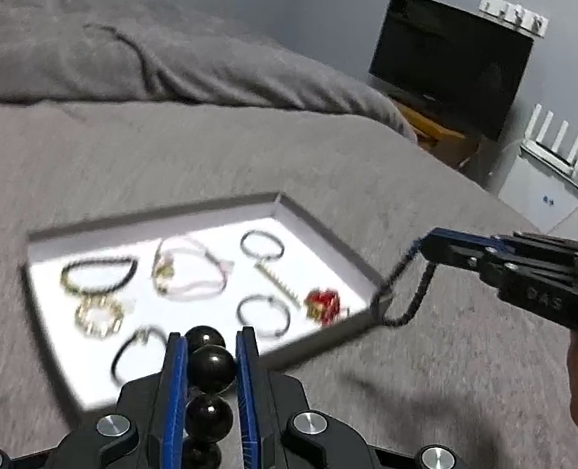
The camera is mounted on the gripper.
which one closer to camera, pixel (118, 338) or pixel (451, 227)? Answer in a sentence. Pixel (118, 338) is closer.
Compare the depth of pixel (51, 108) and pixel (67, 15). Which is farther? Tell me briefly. Looks like pixel (67, 15).
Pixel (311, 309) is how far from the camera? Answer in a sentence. It's 384 mm away.
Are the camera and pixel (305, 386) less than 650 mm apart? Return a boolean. True
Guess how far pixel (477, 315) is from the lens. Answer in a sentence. It's roughly 456 mm from the lens.
